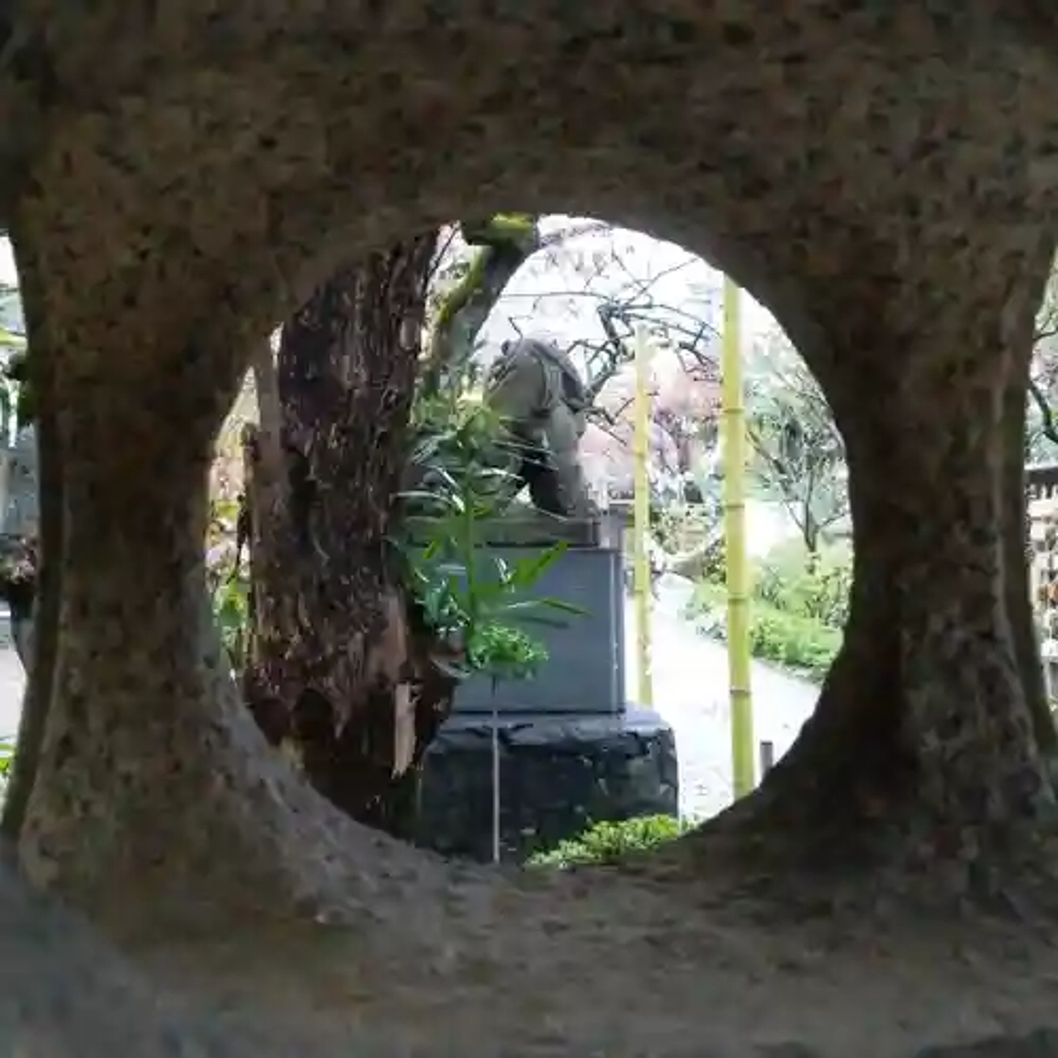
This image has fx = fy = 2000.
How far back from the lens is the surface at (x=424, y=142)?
About 3.59 m

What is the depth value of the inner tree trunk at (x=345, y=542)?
About 4.92 m

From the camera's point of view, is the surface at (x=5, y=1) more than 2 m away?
Yes

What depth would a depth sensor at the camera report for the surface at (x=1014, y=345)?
About 3.73 m

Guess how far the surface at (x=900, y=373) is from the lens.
About 3.78 m

